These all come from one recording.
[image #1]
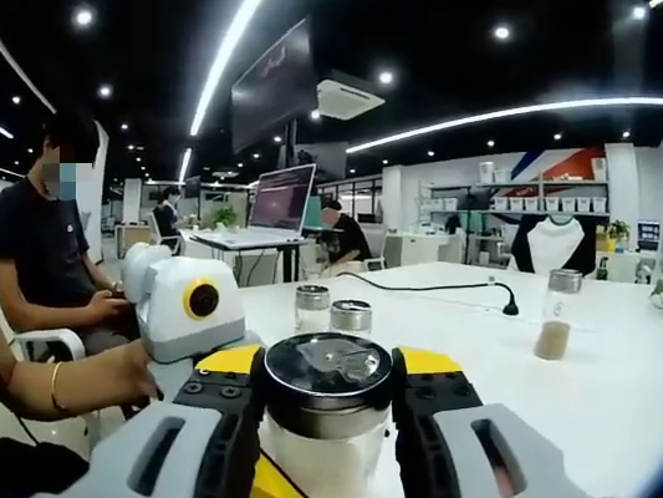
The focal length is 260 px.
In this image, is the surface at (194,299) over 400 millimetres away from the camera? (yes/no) No
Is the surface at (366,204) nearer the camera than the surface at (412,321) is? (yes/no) No
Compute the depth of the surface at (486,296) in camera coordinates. 594 millimetres
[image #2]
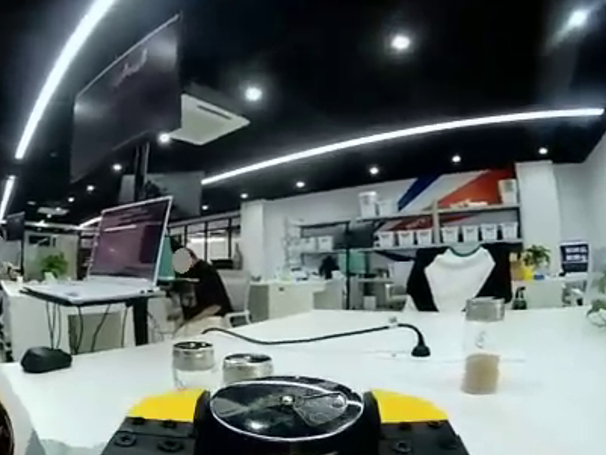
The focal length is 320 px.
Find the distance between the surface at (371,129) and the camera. 4379 millimetres
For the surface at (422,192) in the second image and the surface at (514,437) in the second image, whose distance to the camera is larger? The surface at (422,192) in the second image
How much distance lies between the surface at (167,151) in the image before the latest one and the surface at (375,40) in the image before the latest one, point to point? 5167 millimetres
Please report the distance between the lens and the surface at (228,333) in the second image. 766 millimetres
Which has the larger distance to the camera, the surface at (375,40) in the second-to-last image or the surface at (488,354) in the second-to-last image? The surface at (375,40) in the second-to-last image
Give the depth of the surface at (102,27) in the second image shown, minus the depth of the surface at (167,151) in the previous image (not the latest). -3058 millimetres
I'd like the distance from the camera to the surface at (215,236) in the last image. 5831 millimetres
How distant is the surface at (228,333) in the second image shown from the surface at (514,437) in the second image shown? 690 millimetres
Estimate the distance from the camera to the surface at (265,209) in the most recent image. 6162 millimetres
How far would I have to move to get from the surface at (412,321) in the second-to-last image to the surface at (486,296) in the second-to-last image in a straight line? 287 millimetres
